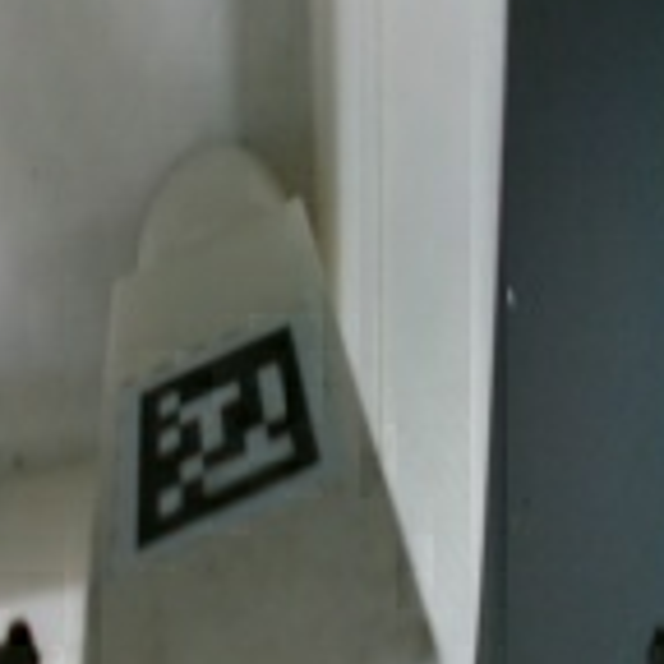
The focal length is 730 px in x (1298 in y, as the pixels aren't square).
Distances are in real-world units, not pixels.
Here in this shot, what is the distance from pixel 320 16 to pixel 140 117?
0.04m

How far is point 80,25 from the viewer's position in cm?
12.9

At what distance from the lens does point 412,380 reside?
0.13 metres

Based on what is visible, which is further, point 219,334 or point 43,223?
point 43,223

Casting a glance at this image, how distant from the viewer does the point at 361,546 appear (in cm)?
7.0

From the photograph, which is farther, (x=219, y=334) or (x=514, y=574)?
(x=514, y=574)

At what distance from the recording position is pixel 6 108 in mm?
130

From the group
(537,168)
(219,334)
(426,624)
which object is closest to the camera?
(426,624)

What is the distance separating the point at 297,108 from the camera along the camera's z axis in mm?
141

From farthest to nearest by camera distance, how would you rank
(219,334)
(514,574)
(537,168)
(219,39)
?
(514,574)
(537,168)
(219,39)
(219,334)

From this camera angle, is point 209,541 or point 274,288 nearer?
point 209,541

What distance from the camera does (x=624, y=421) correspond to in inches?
6.98

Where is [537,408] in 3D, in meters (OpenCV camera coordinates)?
(0.047, 0.010, 0.171)

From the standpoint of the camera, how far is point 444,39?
0.12m

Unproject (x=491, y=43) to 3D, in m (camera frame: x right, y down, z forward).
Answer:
(0.025, -0.026, 0.118)

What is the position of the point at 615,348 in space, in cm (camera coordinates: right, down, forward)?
(6.5, 0.2, 17.2)

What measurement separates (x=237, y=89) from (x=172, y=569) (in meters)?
0.08

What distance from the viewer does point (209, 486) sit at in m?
0.08

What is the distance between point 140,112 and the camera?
13.5 cm

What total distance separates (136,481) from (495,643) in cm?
12.6

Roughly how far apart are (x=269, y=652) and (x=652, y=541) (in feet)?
0.49

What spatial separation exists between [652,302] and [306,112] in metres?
0.09

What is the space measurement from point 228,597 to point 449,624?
8.4 cm
